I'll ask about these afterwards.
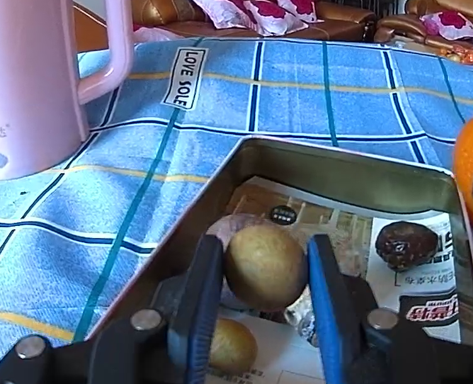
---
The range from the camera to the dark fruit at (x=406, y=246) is 7.9 in.
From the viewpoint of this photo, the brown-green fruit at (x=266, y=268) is 4.4 in away.
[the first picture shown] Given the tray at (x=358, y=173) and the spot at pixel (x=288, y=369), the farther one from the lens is the tray at (x=358, y=173).
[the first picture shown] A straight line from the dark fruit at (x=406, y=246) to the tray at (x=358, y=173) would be 2.8 in long.
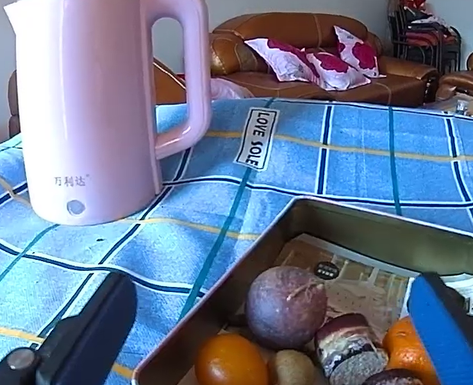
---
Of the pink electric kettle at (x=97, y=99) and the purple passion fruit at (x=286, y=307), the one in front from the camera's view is the purple passion fruit.
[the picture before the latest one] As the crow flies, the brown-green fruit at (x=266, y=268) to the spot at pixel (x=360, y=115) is 12.1 in.
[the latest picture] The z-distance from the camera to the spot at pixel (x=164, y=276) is 10.9 in.
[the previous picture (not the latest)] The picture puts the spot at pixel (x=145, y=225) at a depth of 9.9 in.
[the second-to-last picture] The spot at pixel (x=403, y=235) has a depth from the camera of 8.1 in.
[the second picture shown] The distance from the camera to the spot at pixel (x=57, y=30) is 10.9 in.
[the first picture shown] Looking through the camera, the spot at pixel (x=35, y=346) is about 2.8 in away.
